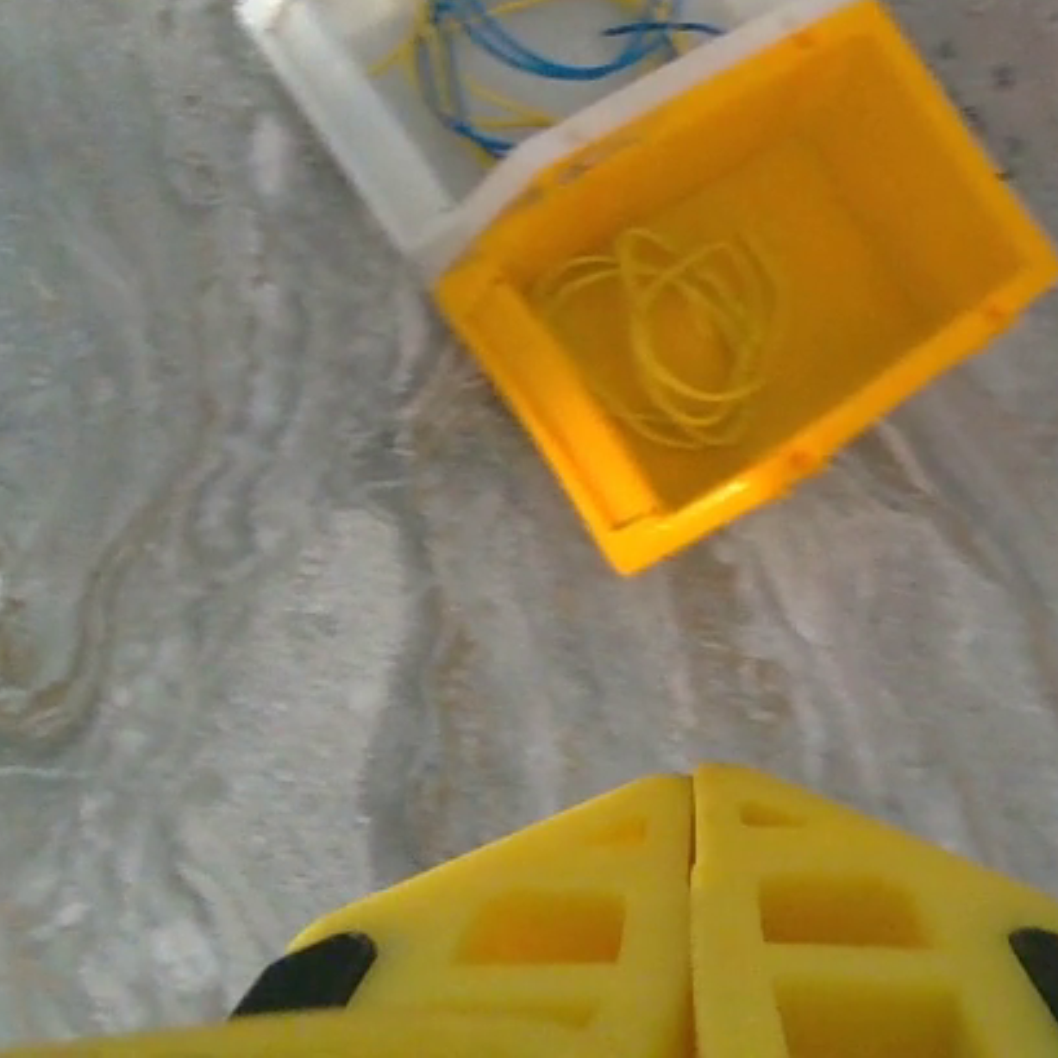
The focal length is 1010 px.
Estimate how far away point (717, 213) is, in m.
0.402
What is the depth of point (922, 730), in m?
0.385
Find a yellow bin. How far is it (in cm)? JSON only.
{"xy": [823, 146], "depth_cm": 40.6}
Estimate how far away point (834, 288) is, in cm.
40.7
